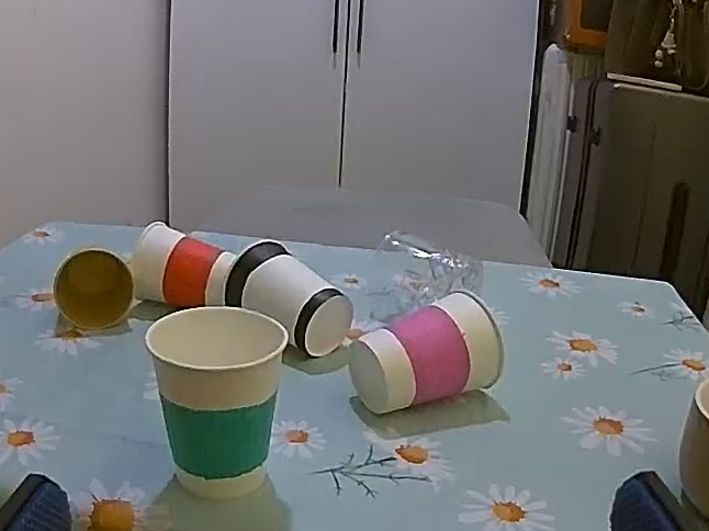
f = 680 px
**How wide is the teal-sleeved paper cup at pixel (200, 408) from the gripper's point of view?**
about 6.1cm

**What size is the teal-sleeved paper cup at pixel (200, 408) along its longest edge?**
about 10.6cm

**What distance is there between the teal-sleeved paper cup at pixel (200, 408) and the pink-sleeved cup at pixel (438, 353)?**
about 18.0cm

**Not the length, the width: how wide is the pink-sleeved cup at pixel (438, 353)?**
about 6.2cm

**Could you tell me how long the pink-sleeved cup at pixel (438, 353) is in the real world?**
about 10.6cm

**What's the range from the camera to the teal-sleeved paper cup at pixel (200, 408)?**
about 33.5cm

